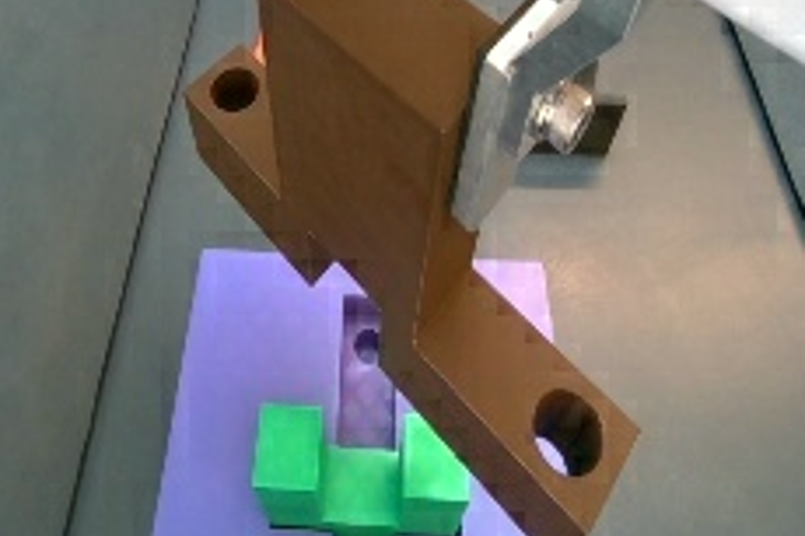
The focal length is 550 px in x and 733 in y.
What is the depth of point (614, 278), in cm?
41.6
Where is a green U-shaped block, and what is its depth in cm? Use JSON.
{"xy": [299, 478], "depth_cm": 25.2}
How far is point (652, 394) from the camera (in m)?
0.375
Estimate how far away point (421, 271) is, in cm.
15.9
